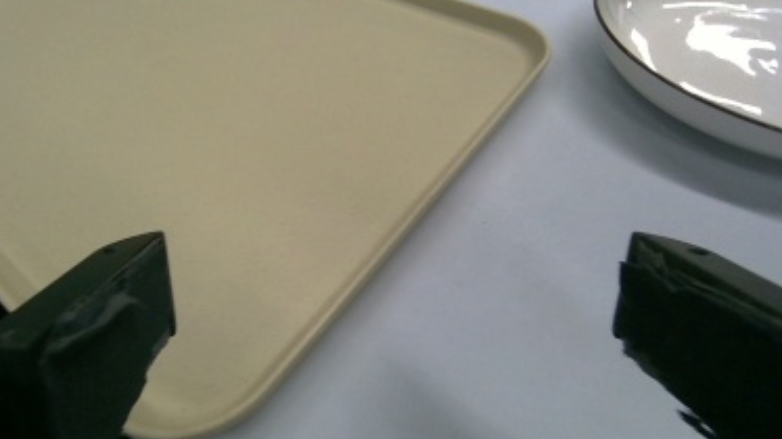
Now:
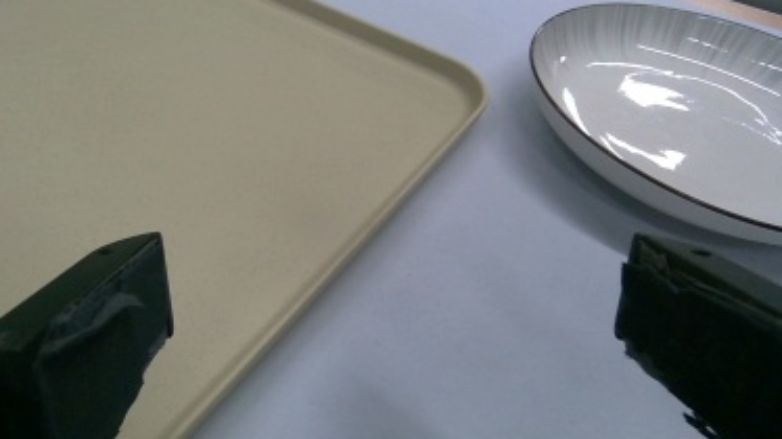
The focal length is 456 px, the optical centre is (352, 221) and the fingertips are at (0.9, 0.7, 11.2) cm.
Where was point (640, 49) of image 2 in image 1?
out of view
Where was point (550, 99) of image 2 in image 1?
[620, 45]
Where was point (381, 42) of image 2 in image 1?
[438, 7]
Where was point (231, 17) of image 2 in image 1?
out of view
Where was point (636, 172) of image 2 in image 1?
[719, 109]
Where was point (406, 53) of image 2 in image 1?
[464, 14]
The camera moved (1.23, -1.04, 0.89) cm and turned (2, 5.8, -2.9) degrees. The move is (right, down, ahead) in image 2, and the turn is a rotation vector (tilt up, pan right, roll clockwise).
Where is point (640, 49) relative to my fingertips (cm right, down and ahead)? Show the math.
Match in image 1: out of view, so can't triangulate
Depth by eye ~ 27.9 cm
Right of the camera ~ 17.8 cm
Down from the camera ~ -10.6 cm
Offset = (right, down, depth) - fingertips = (17.8, -10.6, 27.9) - (0.9, 0.7, 11.2) = (16.9, -11.3, 16.7) cm
Between the fingers? no
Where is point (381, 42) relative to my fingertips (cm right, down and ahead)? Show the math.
Match in image 1: (438, 7)
Lens distortion: small
Without the rotation = (438, 7) rotated by (-2, -5.8, 2.9) degrees = (400, 32)
Disparity in x = 400 - 381 = 19 px
Pixels from centre = 400 - 352 = 48 px
Depth = (focal length * move right - pixels from centre * move ahead) / disparity = (456 * 1.23 - 48 * 0.89) / 19 = (560.88 - 42.72) / 19 = 518.16 / 19 = 27.3 cm
Right of the camera = (x - centre x) * depth / focal length = (381 - 352) * 27.3 / 456 = 1.7 cm
Down from the camera = (y - centre y) * depth / focal length = (42 - 221) * 27.3 / 456 = -10.7 cm
Offset = (right, down, depth) - fingertips = (1.7, -10.7, 27.3) - (0.9, 0.7, 11.2) = (0.8, -11.4, 16.1) cm
Between the fingers? no
